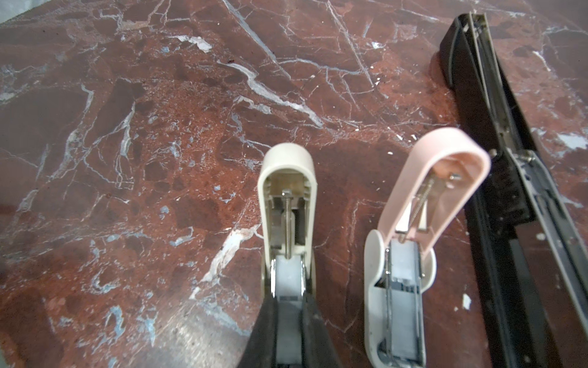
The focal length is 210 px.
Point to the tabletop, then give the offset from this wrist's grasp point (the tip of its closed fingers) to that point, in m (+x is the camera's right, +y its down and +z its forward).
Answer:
[127,159], offset (-0.123, -0.070, 0.068)

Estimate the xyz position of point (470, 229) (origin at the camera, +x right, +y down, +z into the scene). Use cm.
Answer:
(11.7, 2.6, 13.2)

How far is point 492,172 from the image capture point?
12.9 cm

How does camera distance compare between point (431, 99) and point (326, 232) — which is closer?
point (326, 232)

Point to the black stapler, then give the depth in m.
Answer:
(496, 127), 0.133 m

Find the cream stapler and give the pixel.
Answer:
(288, 178)

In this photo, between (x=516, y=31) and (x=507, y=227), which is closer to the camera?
(x=507, y=227)

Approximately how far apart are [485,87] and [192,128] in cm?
22.5

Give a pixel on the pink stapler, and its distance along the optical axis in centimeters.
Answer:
(446, 165), 8.3 centimeters

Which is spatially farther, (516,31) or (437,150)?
(516,31)

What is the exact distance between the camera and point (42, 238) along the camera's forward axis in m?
0.139

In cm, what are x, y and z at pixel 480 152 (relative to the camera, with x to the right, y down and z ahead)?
(6.8, -1.1, 7.2)

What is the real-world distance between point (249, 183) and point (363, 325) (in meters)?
0.107

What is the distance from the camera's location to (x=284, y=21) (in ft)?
0.769

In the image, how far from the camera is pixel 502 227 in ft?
0.389

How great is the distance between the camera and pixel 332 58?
0.675 feet

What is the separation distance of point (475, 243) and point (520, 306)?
3.2 cm

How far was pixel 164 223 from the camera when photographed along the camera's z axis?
14.0 centimetres

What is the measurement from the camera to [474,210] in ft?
0.433

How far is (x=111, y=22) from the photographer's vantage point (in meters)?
0.241

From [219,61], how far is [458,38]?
0.218 m
